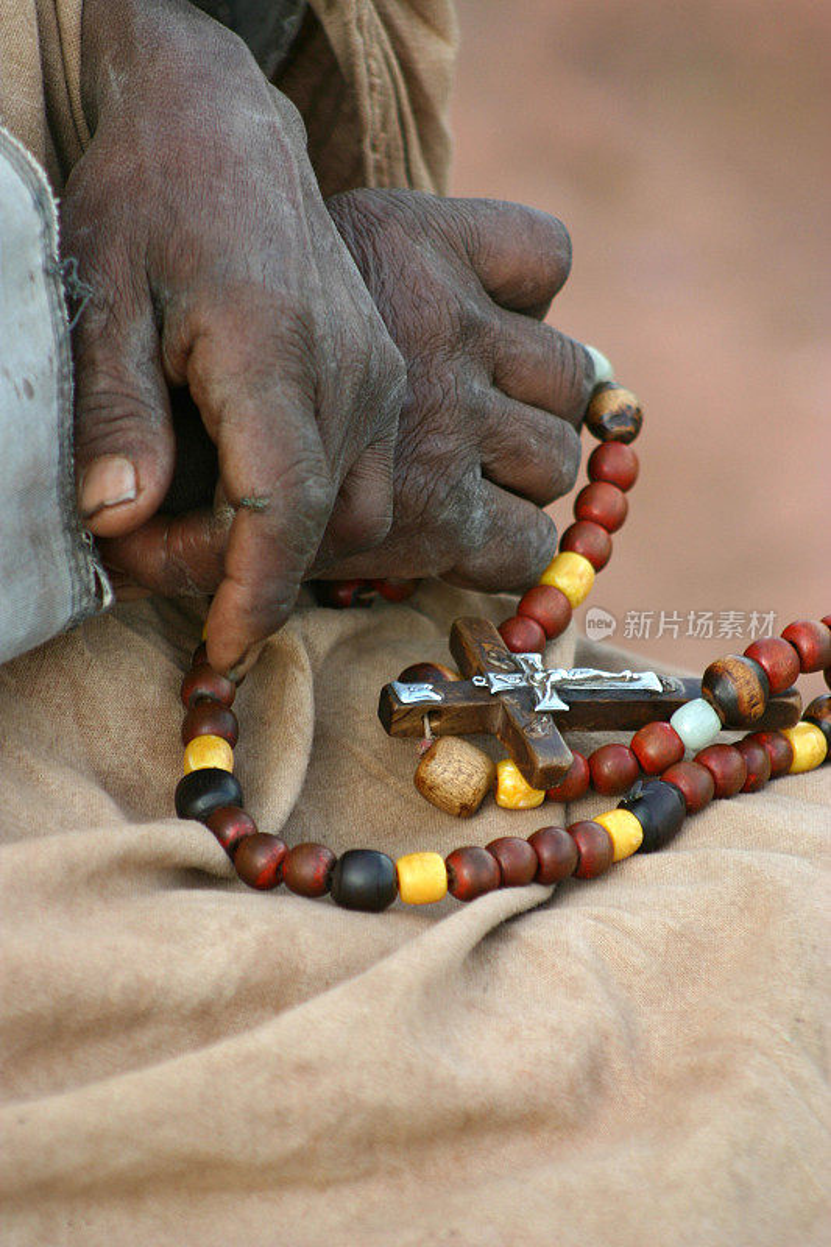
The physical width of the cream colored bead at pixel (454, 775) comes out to 1.7 centimeters.
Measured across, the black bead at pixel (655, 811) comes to 1.5 centimeters.
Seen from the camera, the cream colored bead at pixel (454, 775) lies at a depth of 38.5 centimeters.
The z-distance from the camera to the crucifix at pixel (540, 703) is 40.0 centimeters.
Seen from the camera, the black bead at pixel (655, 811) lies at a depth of 38.1 centimeters.
